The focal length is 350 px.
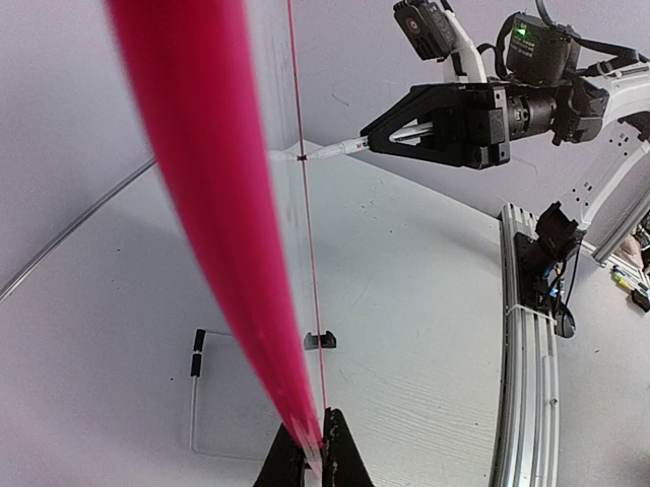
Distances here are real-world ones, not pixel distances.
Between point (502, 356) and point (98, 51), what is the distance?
78.1 cm

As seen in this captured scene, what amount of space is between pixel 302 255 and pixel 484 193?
0.43m

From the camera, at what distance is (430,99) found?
23.1cm

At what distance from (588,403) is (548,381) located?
0.10 meters

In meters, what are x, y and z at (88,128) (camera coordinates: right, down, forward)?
(-0.375, -0.179, 0.466)

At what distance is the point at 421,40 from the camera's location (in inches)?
9.44

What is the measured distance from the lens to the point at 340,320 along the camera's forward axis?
1.478 ft

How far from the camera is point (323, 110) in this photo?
0.70 metres

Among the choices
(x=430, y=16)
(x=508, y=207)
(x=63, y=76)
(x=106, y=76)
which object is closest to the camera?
(x=430, y=16)

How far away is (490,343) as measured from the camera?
0.47 m

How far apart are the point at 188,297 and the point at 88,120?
0.34 m

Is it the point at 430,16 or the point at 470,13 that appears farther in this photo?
the point at 470,13

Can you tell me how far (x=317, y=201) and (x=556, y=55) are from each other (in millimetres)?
442

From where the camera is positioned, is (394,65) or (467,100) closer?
(467,100)

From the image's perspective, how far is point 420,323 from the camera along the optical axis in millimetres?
470

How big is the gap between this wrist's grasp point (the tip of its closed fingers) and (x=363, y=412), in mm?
320

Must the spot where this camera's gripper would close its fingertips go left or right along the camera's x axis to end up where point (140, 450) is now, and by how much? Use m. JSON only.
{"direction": "left", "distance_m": 0.185}

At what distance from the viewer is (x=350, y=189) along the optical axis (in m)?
0.64

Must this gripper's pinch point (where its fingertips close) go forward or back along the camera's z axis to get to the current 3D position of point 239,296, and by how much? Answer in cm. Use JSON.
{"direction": "back", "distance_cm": 4.1}

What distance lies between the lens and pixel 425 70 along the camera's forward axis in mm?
571

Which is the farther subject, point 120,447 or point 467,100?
point 120,447

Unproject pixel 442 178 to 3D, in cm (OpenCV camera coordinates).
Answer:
(26.8, -12.6, 69.7)

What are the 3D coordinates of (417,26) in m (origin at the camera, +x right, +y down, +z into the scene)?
(0.081, -0.168, 0.233)

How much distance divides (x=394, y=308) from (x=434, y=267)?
120mm

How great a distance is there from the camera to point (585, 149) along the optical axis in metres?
0.53

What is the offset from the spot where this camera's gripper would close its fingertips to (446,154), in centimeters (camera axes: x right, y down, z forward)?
(10.0, -11.6, 15.6)

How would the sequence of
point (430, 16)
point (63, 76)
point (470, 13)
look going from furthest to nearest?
point (470, 13), point (63, 76), point (430, 16)
